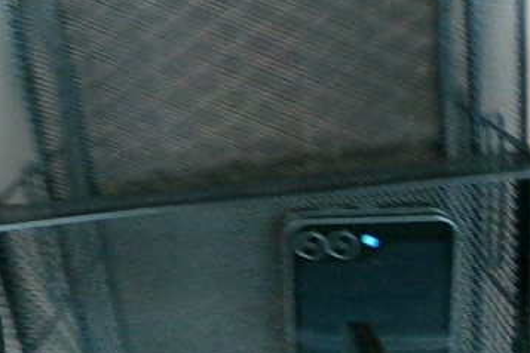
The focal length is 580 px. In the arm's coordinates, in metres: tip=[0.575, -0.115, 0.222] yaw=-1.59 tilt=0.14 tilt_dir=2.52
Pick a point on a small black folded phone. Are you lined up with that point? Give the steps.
Small black folded phone: pixel (371, 294)
Where the gripper would land: (223, 137)
Gap right in the image ≈ 0.073 m
Gap up in the image ≈ -0.035 m
Image right, in the arm's axes = (cos(yaw), sin(yaw)) = (cos(-1.59), sin(-1.59)) = (-0.019, -1.000)
Image up, in the arm's axes = (-sin(yaw), cos(yaw)) = (1.000, -0.019)
Move = gap right × image right + gap up × image up = 0.073 × (-0.019, -1.000) + (-0.035) × (1.000, -0.019) = (-0.036, -0.072) m
Target = tip + move = (0.575, -0.115) + (-0.036, -0.072) = (0.539, -0.187) m
Distance to move = √((-0.036)² + (-0.072)²) = 0.080 m
Lined up (within 0.02 m)? 0.080 ≥ 0.02, so no
